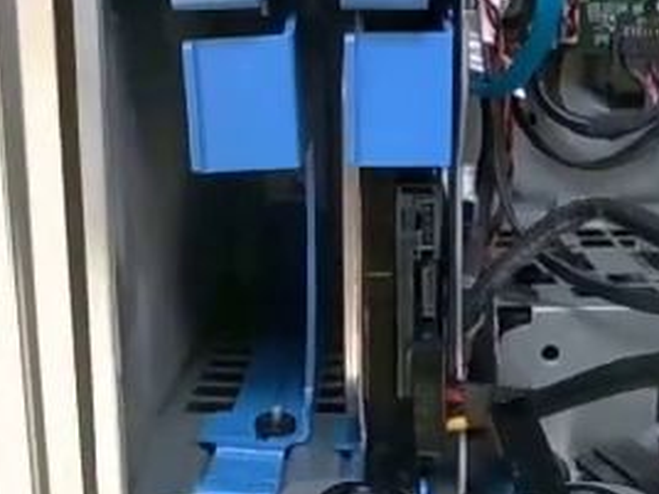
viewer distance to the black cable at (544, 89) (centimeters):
32.7
